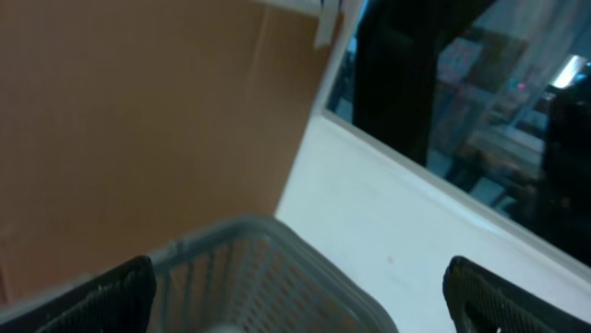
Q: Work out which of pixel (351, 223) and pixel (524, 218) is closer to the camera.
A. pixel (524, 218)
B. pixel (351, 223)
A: A. pixel (524, 218)
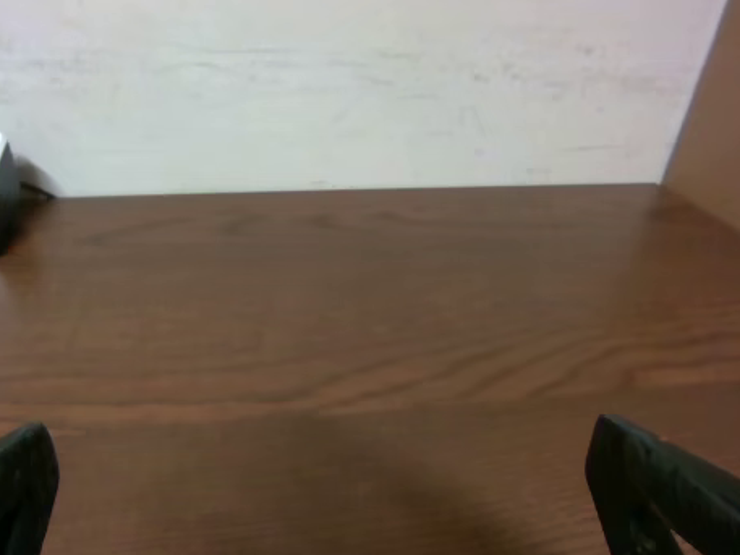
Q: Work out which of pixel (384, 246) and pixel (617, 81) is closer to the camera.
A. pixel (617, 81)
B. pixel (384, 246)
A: B. pixel (384, 246)
